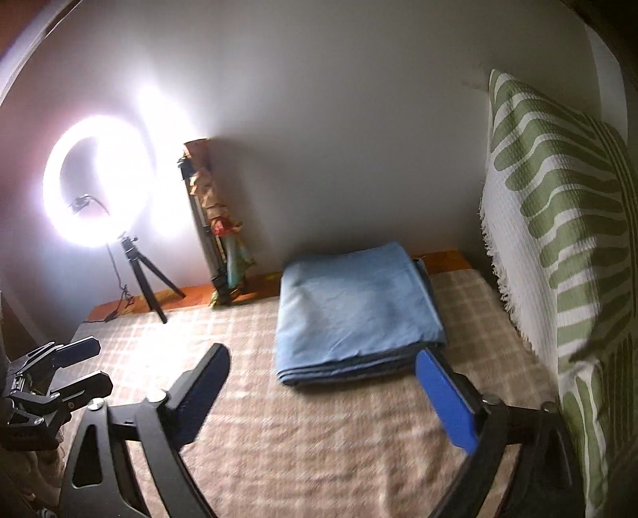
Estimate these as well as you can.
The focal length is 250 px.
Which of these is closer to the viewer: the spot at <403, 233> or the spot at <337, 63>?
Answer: spot at <337, 63>
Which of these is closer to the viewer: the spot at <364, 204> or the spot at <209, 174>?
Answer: spot at <209, 174>
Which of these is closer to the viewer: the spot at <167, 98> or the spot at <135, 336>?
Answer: spot at <167, 98>
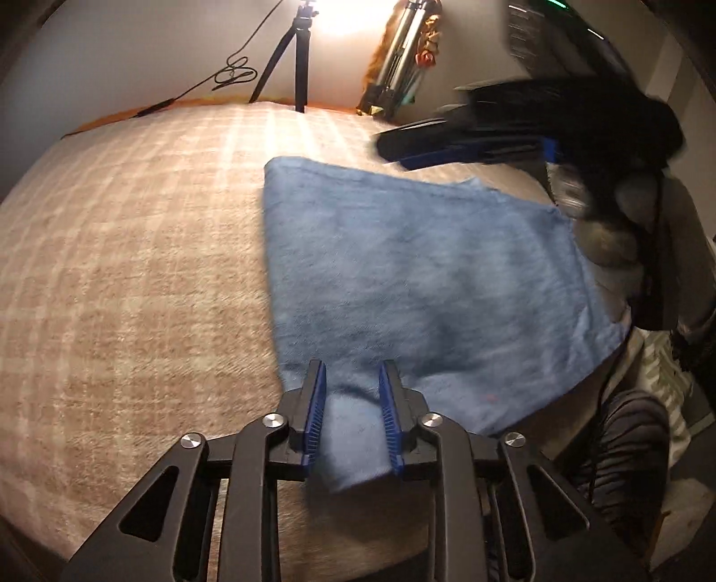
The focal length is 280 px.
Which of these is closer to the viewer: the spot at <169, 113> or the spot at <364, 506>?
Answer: spot at <364, 506>
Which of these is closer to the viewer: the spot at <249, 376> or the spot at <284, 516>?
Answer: spot at <284, 516>
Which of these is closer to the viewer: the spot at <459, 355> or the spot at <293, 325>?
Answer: spot at <293, 325>
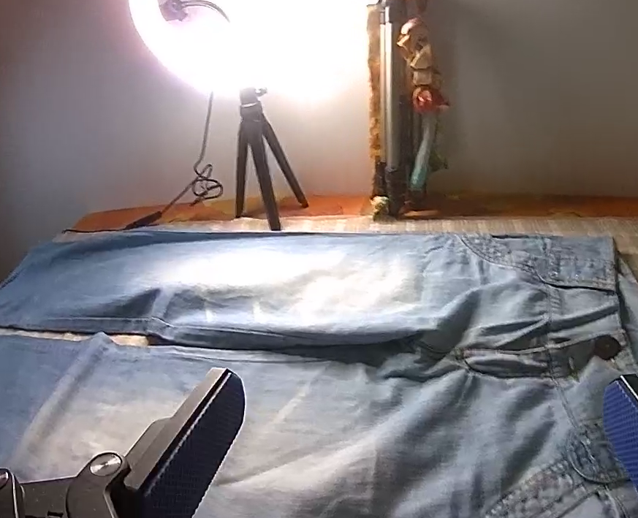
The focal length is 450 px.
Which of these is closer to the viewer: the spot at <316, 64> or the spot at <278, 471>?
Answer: spot at <278, 471>
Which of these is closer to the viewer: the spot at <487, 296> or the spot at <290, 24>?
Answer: spot at <487, 296>
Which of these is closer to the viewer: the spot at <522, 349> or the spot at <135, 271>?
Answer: spot at <522, 349>
